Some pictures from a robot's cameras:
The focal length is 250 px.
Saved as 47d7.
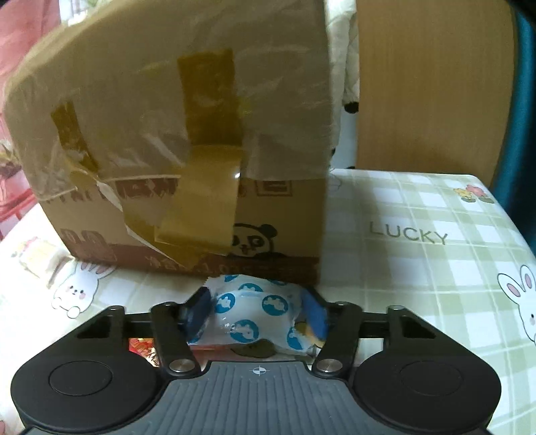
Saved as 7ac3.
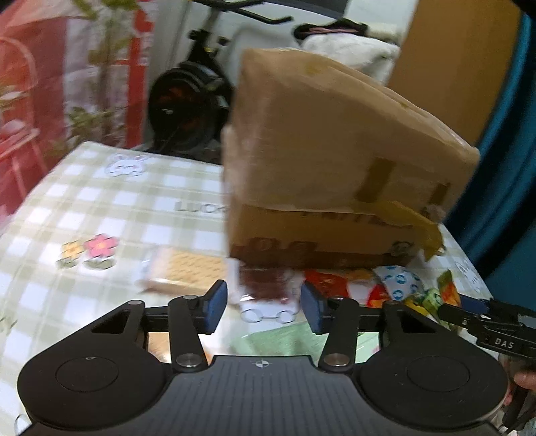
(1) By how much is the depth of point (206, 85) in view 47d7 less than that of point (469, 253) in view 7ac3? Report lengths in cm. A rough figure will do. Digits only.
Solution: 46
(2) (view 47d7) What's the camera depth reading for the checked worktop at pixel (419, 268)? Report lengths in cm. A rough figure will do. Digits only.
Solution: 19
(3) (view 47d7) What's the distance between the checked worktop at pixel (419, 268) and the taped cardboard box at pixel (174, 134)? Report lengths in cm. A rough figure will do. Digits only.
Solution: 22
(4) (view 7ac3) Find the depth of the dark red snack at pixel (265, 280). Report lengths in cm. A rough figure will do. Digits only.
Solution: 30
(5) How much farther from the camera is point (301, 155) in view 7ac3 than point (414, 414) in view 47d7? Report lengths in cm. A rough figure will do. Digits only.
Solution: 17
